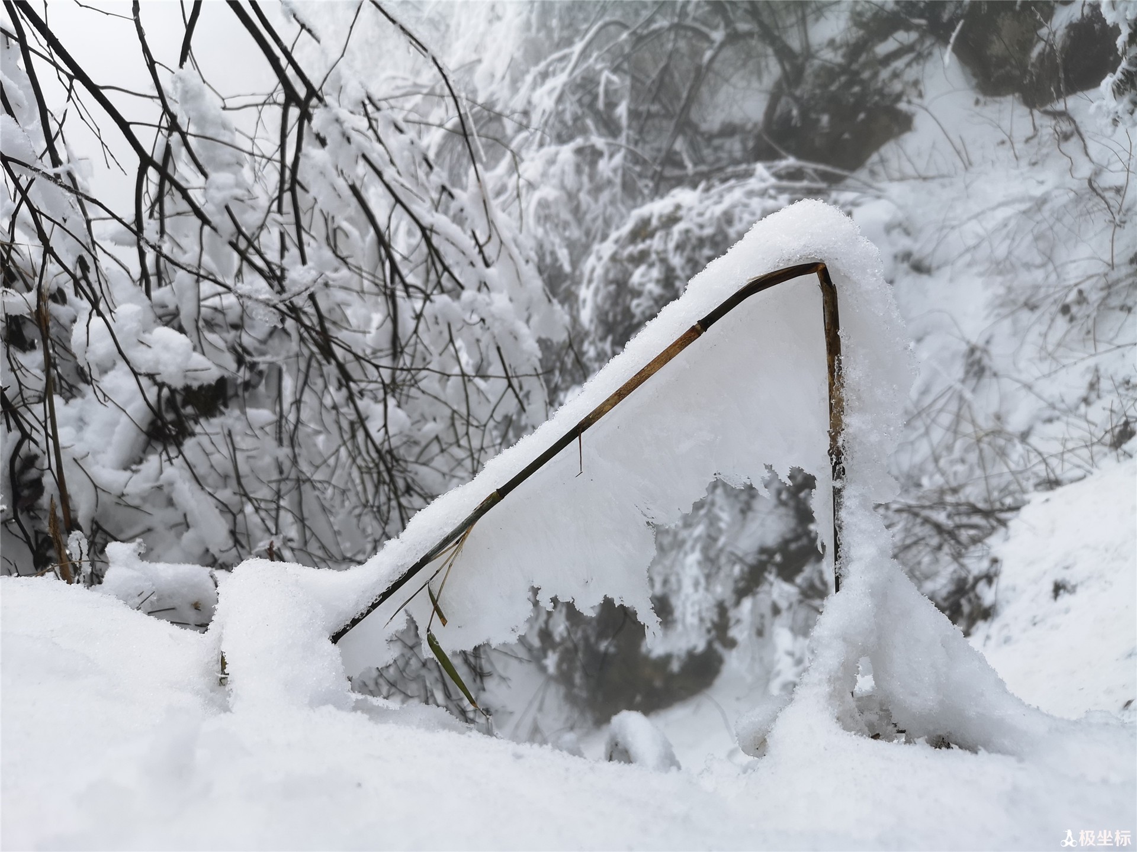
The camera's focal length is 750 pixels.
Camera distance of the bent bamboo stalk? Estimated at 57.3 cm.
Camera distance of the green leaf? Estimated at 63.2 cm.
Camera distance of the point at (x=985, y=697)? Estimated at 54.5 cm.
Camera distance of the point at (x=575, y=588)? Estimated at 64.6 cm.
Camera distance of the point at (x=620, y=432)? Estimated at 61.6 cm.
Camera distance of the point at (x=965, y=677)? Estimated at 55.5 cm.
how far between the point at (x=575, y=588) and the point at (x=985, y=697) Close to 31.8 cm.
